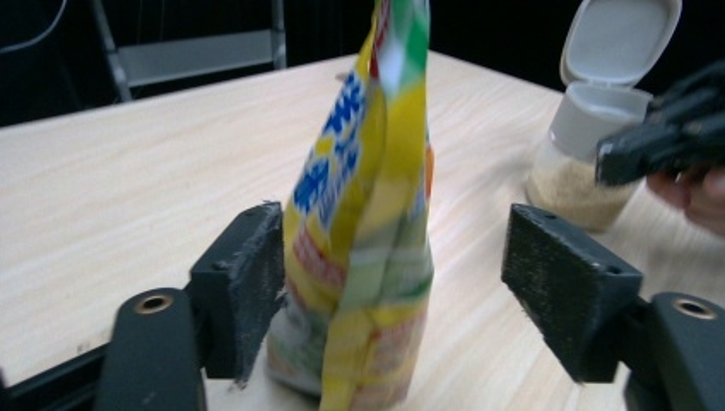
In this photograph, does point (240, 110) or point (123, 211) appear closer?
point (123, 211)

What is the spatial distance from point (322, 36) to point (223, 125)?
92.36 inches

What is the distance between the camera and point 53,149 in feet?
1.160

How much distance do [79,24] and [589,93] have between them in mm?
1711

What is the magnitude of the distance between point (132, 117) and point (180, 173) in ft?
0.463

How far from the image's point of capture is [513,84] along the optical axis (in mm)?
619

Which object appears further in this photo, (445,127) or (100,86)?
(100,86)

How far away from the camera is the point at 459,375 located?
0.690 feet

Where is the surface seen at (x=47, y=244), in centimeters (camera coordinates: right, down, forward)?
(-22.4, 2.7, 26.1)

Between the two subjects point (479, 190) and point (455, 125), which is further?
point (455, 125)

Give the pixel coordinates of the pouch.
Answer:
[365,232]

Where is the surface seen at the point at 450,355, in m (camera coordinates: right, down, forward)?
(0.052, 0.089, 0.220)

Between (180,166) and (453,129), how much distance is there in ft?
1.029

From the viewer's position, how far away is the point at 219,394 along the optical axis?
19.1 cm

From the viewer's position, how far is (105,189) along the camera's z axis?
313 mm

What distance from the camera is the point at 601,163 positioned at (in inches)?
7.69

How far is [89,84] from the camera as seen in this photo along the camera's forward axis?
1.462m

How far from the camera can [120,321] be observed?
58 mm
